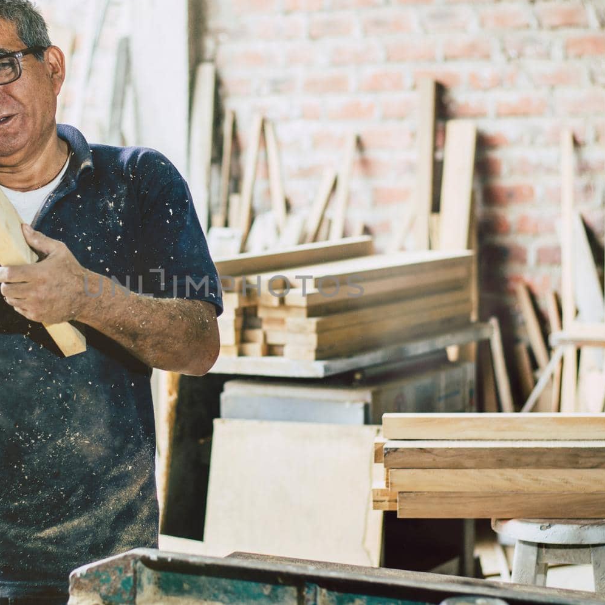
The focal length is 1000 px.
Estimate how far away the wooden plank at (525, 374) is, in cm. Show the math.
Edges: (517, 342), (527, 398)
True span ≈ 25.5 cm
Span in the image = √((527 - 517)² + (398 - 342)²) = 57 px
Distance = focal length · true span / span in the image = 1000 · 25.5 / 57 = 447.4 cm
